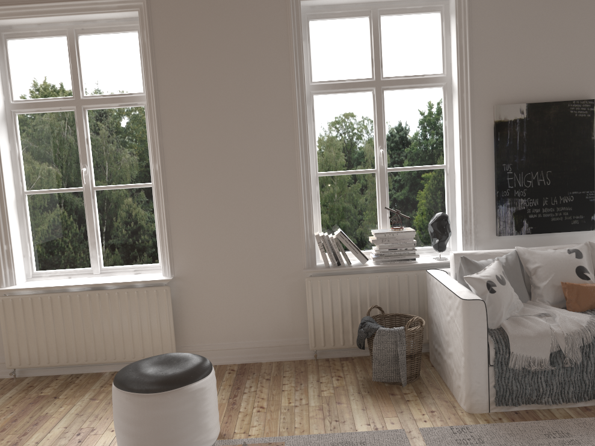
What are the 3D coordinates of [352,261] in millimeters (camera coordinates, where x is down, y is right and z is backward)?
(287, 410, -3943)

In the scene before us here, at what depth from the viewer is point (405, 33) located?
384 cm

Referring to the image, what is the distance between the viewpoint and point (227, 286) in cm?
383

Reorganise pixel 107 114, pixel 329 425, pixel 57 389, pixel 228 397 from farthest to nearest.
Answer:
pixel 107 114
pixel 57 389
pixel 228 397
pixel 329 425

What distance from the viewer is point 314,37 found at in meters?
3.85

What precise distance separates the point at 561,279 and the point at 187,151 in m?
2.57

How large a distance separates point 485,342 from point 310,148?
1.82 m

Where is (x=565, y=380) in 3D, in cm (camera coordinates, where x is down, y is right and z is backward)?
(84, 143, -284)

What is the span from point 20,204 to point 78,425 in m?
1.76

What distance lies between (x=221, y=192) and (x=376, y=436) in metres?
1.92

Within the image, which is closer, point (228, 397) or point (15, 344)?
point (228, 397)

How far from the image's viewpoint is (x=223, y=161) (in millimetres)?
3733

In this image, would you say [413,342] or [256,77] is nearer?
[413,342]

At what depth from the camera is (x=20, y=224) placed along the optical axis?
13.0ft

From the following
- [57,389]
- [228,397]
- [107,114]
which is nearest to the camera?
[228,397]

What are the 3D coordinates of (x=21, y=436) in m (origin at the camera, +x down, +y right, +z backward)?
(1.19, -1.53, -2.97)

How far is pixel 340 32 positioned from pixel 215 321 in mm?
2275

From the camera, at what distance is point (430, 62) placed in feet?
12.7

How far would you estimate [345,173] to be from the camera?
3931 mm

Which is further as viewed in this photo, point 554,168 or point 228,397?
point 554,168

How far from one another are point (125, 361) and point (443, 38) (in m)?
3.24

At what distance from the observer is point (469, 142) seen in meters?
3.72

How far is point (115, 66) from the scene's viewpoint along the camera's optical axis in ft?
12.7
